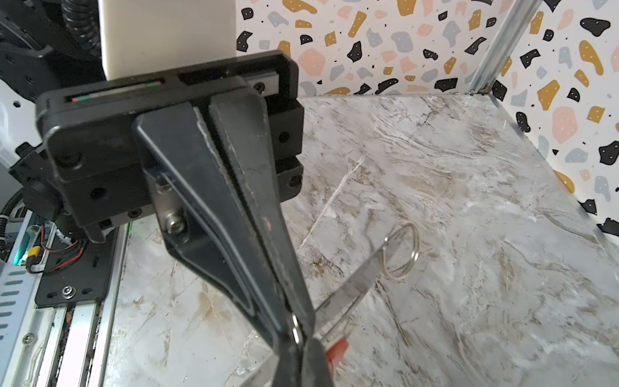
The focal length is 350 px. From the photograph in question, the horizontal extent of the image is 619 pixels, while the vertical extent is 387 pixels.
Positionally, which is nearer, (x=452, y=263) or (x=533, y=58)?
(x=452, y=263)

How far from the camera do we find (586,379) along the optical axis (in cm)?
43.9

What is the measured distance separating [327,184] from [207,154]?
447 millimetres

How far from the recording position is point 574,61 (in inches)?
24.13

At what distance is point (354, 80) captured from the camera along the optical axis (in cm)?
75.5

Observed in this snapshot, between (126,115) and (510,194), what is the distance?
63.4cm

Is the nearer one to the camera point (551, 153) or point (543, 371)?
point (543, 371)

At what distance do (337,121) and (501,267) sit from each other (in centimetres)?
34.4

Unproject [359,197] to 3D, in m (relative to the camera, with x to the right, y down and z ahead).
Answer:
(0.077, 0.004, 0.546)

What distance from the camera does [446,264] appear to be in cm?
50.1

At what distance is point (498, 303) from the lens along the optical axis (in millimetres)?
478

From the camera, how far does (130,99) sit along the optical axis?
0.377 feet

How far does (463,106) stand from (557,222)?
27.9cm

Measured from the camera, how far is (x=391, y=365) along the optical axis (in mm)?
413

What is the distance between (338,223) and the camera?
0.51m

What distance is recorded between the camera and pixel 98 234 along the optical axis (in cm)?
15.1

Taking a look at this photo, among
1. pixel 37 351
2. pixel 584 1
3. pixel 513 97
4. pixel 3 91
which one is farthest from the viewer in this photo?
pixel 513 97

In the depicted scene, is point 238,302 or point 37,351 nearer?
point 238,302

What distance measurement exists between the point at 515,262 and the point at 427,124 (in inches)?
11.08

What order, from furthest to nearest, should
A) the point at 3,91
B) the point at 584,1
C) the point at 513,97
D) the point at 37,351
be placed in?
the point at 513,97, the point at 584,1, the point at 37,351, the point at 3,91

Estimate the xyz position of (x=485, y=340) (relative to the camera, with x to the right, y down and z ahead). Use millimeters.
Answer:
(215, 166, 446)

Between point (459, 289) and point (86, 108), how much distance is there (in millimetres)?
483

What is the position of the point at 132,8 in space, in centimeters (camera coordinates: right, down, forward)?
(-5.7, -5.5, 10.5)
